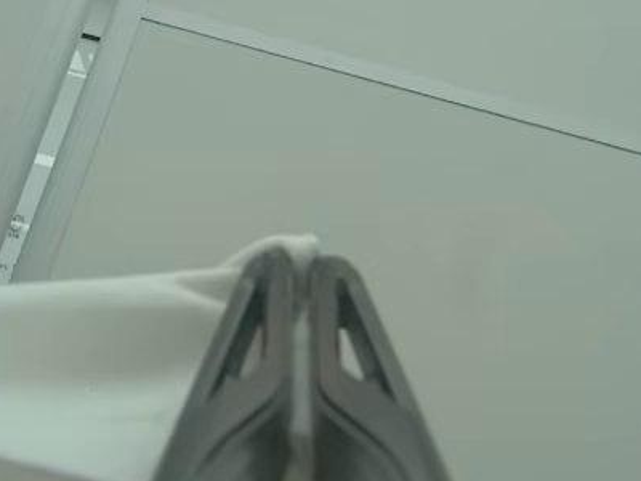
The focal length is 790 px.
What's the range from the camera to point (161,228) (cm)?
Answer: About 73 centimeters
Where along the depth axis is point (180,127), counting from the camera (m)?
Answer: About 0.76 meters
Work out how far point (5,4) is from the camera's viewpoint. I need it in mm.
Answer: About 771 millimeters
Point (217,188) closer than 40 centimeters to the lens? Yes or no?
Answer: No
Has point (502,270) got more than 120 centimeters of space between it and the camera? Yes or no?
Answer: No
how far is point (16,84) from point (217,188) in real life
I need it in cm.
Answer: About 22 centimeters
